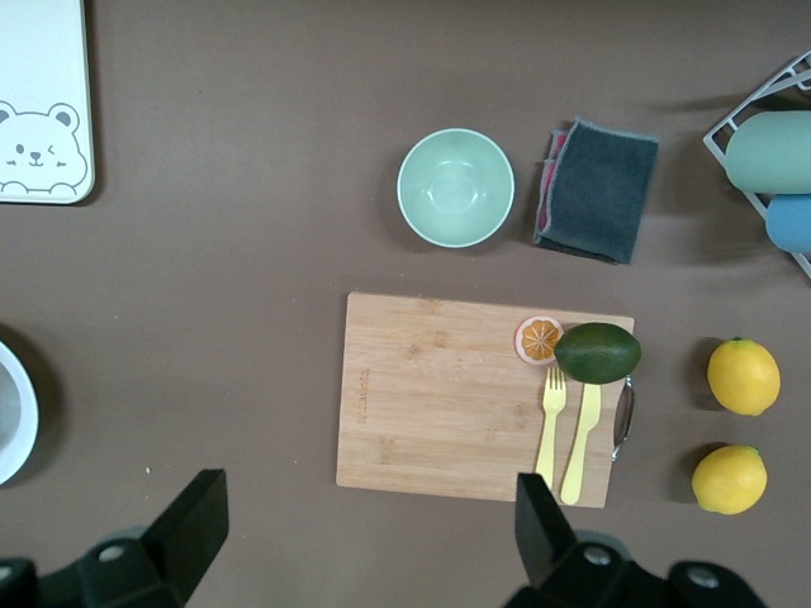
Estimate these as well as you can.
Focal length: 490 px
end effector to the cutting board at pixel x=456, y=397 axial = 16 in
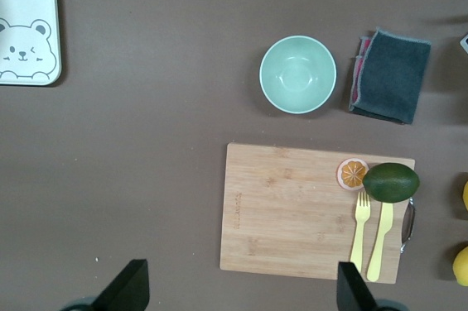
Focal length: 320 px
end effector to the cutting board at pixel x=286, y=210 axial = 16 in
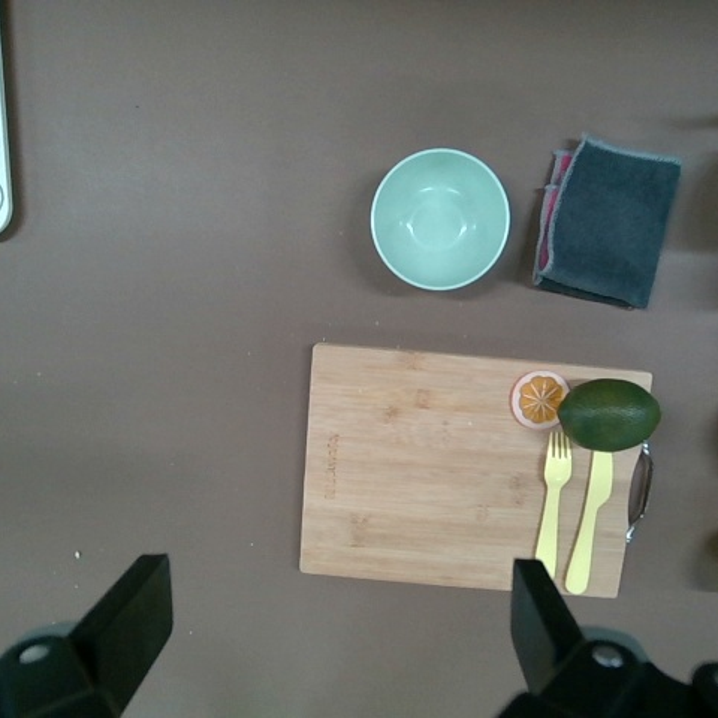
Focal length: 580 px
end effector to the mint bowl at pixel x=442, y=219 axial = 16 in
